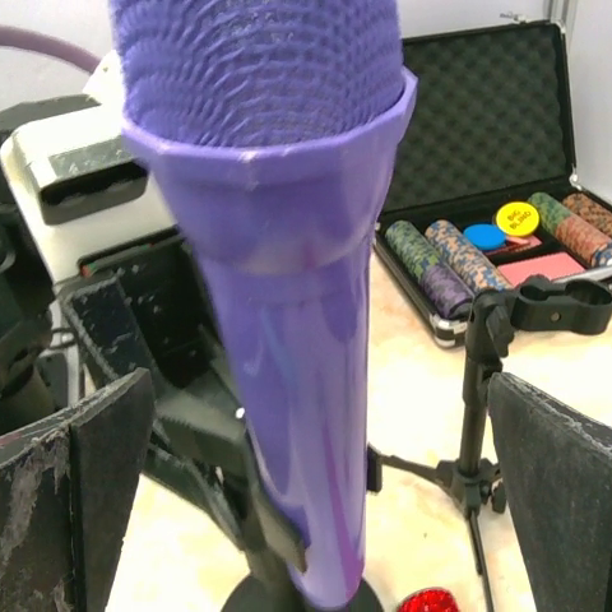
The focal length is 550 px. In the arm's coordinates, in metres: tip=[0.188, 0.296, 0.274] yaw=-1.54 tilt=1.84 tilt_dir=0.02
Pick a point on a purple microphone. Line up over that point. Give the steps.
Purple microphone: at (269, 83)
Where the gripper would land: (336, 566)
Offset right in the picture ≈ -0.002 m
Offset up in the picture ≈ -0.025 m (measured parallel to the ground, though from here the point appears above the landing spot)
Picture right, in the arm's axes = (cos(yaw), sin(yaw)) = (cos(-1.54), sin(-1.54)) = (0.031, -1.000)
Picture up, in the arm's axes = (-sin(yaw), cos(yaw)) = (1.000, 0.031)
Move = offset right × picture right + offset up × picture up = -0.002 × (0.031, -1.000) + (-0.025) × (1.000, 0.031) = (-0.025, 0.001) m
Target = tip + move = (0.188, 0.296) + (-0.025, 0.001) = (0.163, 0.297) m
Length of the move = √((-0.025)² + 0.001²) = 0.025 m
Lined up before moving (within 0.02 m)? 0.025 ≥ 0.02, so no
